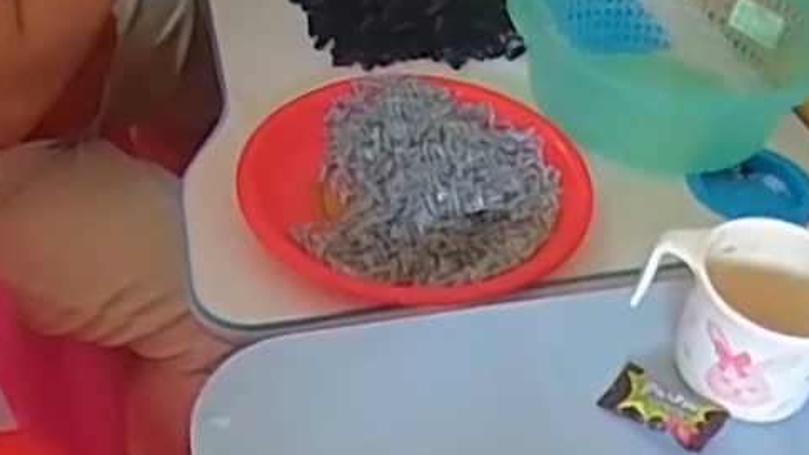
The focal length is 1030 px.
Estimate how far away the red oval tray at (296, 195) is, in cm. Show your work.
Endpoints: (234, 190), (594, 190)
Physical span ≈ 24.3 cm
Span in pixels = 594 − 234 = 360 px
Depth = focal length × physical span / span in pixels = 1030 × 24.3 / 360 = 69.5 cm
